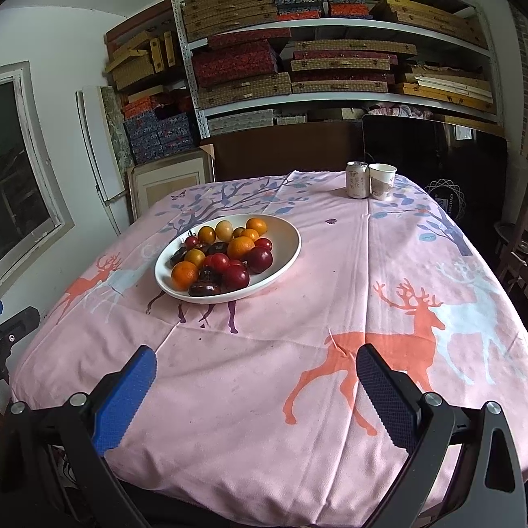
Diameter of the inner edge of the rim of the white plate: 241 millimeters
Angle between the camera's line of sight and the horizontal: 35°
